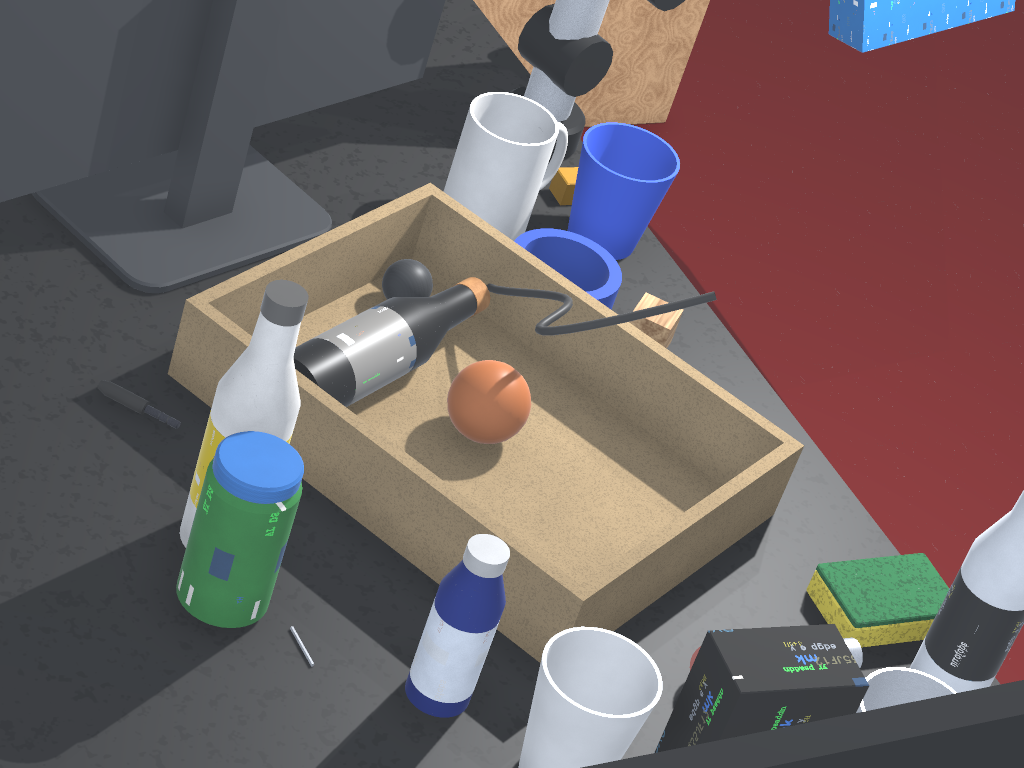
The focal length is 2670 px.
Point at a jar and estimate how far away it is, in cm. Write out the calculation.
Position in the image: (240, 529)
Endpoints: (213, 625), (267, 434)
Size in pixels = sqrt((267 - 213)**2 + (625 - 434)**2) = 198 px
Actual size ~ 14.5 cm
Distance from the camera = focal length * actual size / size in pixels = 2670 * 14.5 / 198 = 195.5 cm
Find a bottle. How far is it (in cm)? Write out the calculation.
Position in the image: (386, 340)
Endpoints: (378, 304), (413, 369)
Size in pixels = sqrt((413 - 378)**2 + (369 - 304)**2) = 74 px
Actual size ~ 5.9 cm
Distance from the camera = focal length * actual size / size in pixels = 2670 * 5.9 / 74 = 212.9 cm
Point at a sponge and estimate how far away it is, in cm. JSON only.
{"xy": [879, 597], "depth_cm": 206.8}
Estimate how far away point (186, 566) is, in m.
1.876
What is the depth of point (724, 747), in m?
1.208
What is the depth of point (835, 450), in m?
3.453
